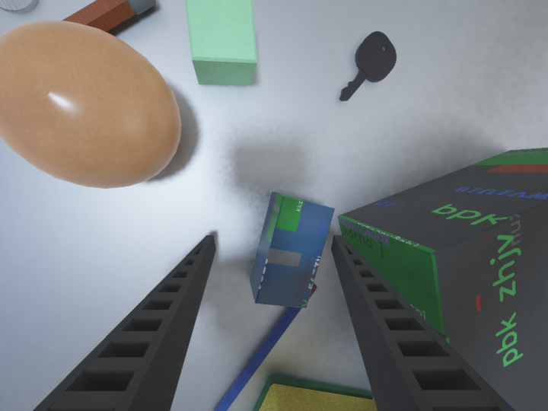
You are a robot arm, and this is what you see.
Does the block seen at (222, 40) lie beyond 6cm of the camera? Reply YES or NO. YES
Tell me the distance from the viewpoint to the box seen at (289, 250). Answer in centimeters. 11.3
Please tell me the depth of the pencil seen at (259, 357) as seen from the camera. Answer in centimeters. 14.2
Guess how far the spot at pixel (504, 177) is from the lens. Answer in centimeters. 12.5
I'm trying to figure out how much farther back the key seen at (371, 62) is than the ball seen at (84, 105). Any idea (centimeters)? 7.2
